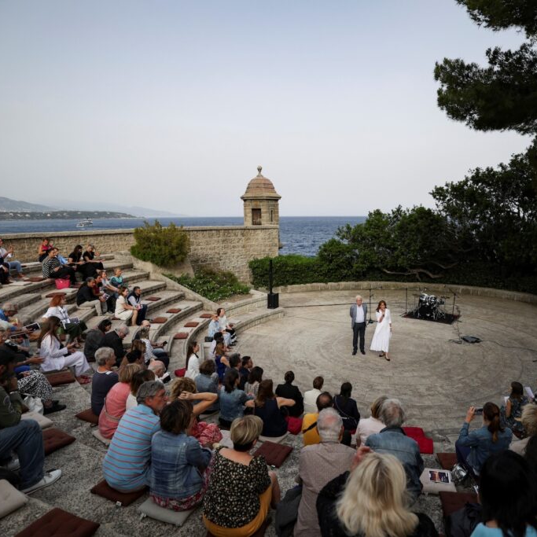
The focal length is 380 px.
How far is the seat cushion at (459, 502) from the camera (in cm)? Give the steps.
Endpoints: (441, 505), (477, 496)
Real span ≈ 36.6 cm
Apparent span = √((477 − 441)² + (505 − 496)²) = 37 px
Depth = focal length × real span / apparent span = 380 × 36.6 / 37 = 375.9 cm
